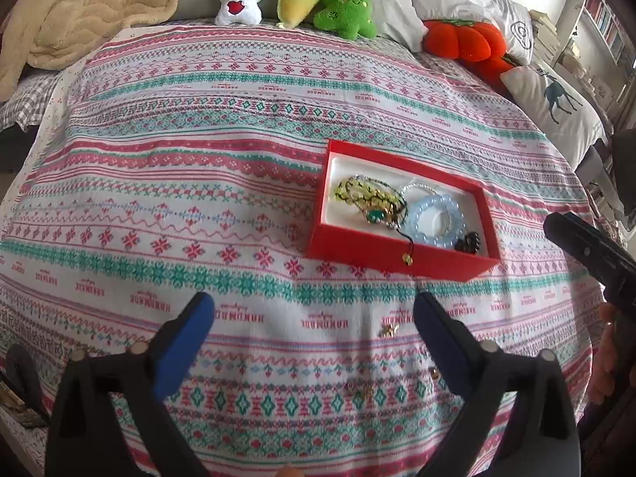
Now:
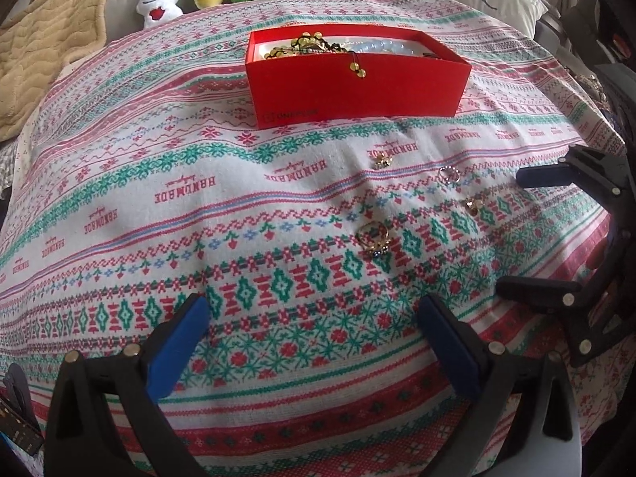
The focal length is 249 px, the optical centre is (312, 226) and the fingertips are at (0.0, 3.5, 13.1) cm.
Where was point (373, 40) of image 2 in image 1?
[435, 191]
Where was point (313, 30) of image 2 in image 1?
[386, 159]
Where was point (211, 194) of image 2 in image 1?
[258, 329]
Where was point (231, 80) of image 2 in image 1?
[291, 169]
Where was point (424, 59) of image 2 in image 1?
[463, 256]
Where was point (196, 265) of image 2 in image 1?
[236, 375]
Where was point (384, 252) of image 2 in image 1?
[360, 397]
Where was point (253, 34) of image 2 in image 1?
[332, 140]
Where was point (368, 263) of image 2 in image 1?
[347, 402]
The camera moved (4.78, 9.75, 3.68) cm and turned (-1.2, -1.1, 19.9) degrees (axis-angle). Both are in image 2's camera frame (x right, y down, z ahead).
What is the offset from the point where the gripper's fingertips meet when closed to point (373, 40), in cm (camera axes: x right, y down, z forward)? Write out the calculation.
Same point in image 1: (435, 191)
Lens distortion: too large to triangulate
Depth by eye ≈ 18.8 cm
Right of the camera ≈ 6.0 cm
Down from the camera ≈ -18.3 cm
From the fingertips = (right, down, depth) - fingertips = (6.0, -18.3, 18.8) - (0.0, 3.5, 13.1) = (6.0, -21.8, 5.7) cm
Is that point where the fingertips would close? no
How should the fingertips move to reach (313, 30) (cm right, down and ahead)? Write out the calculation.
Same point in image 1: (386, 159)
Lens distortion: too large to triangulate
Depth by eye ≈ 18.2 cm
Right of the camera ≈ 0.1 cm
Down from the camera ≈ -18.7 cm
From the fingertips = (right, down, depth) - fingertips = (0.1, -18.7, 18.2) - (0.0, 3.5, 13.1) = (0.1, -22.2, 5.1) cm
Is that point where the fingertips would close? no
